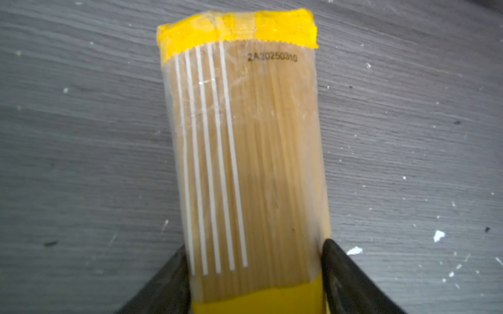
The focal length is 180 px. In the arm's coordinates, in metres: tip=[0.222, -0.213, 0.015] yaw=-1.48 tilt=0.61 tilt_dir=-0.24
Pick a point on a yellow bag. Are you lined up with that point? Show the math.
Yellow bag: at (245, 136)
Spot straight below the gripper: (252, 243)
Error right in the image ≈ -0.009 m
Error up in the image ≈ 0.055 m
Image right, in the arm's axes = (cos(yaw), sin(yaw)) = (cos(-1.48), sin(-1.48)) = (0.091, -0.996)
Image up, in the arm's axes = (-sin(yaw), cos(yaw)) = (0.996, 0.091)
Move = error right × image right + error up × image up = -0.009 × (0.091, -0.996) + 0.055 × (0.996, 0.091) = (0.054, 0.014) m
Goal = tip + move = (0.222, -0.213) + (0.054, 0.014) = (0.276, -0.199) m
Length of the move = √(0.054² + 0.014²) = 0.056 m
Lined up (within 0.02 m)? 0.056 ≥ 0.02, so no
